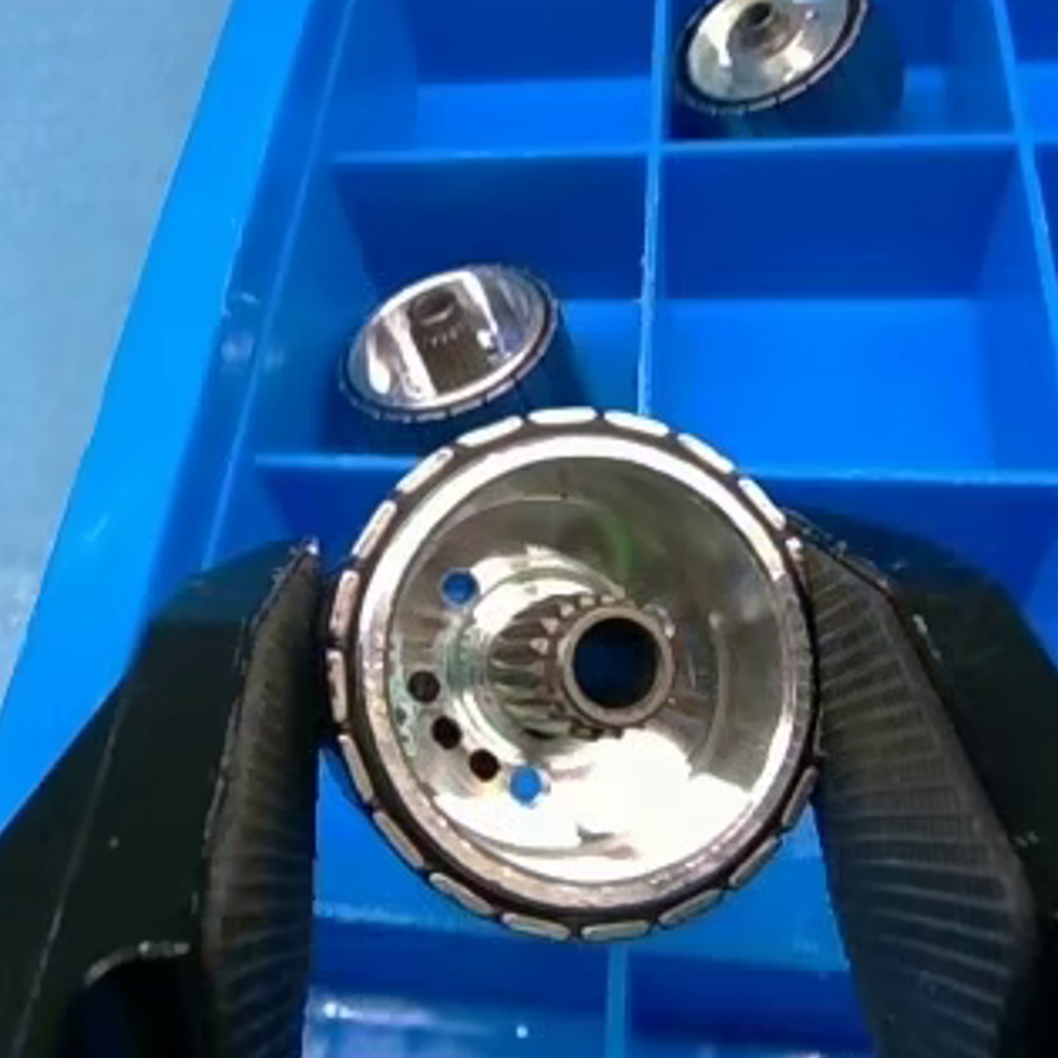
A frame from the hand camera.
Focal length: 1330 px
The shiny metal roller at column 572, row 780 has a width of 34 millimeters.
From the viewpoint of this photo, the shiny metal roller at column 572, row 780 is 96 millimeters away.
